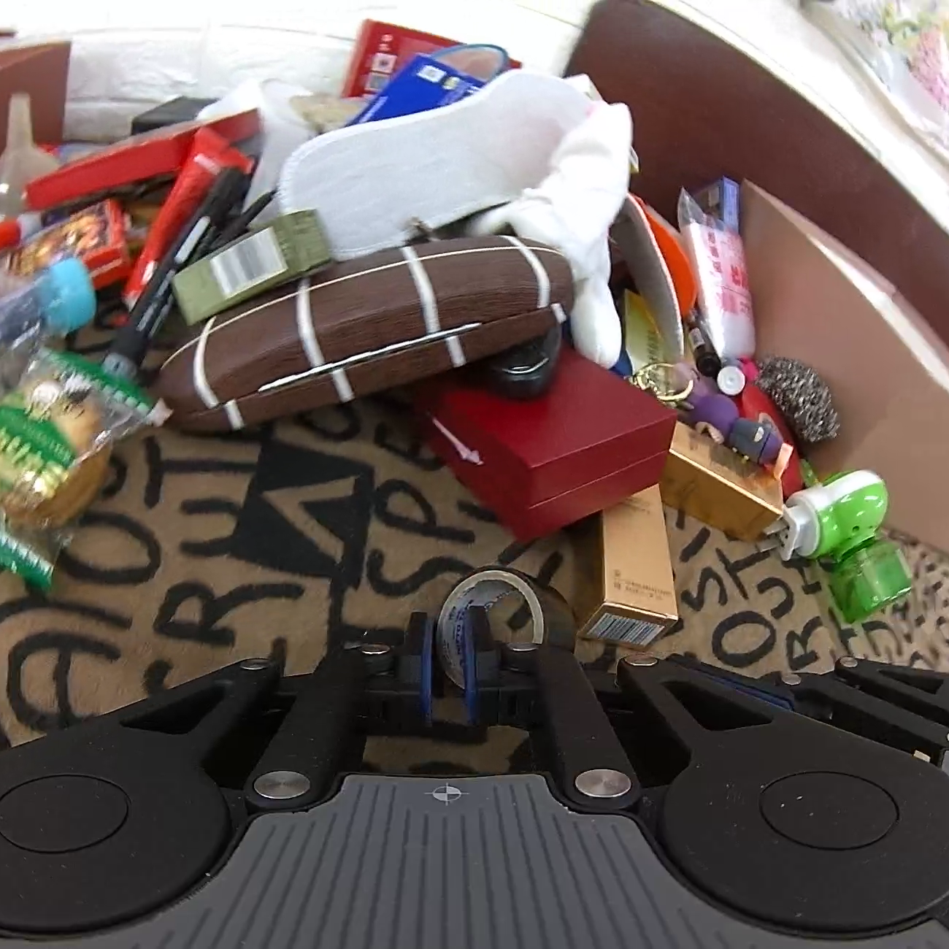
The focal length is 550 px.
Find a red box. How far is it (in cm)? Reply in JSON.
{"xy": [560, 446], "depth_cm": 16.8}
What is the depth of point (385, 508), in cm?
19.7
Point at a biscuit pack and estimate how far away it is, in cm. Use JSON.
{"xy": [34, 460], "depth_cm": 13.4}
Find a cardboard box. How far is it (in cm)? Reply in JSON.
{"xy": [874, 351], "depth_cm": 24.9}
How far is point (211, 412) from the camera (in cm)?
17.2
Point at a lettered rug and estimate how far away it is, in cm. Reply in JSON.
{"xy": [129, 621], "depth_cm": 13.9}
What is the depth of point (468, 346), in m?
0.18
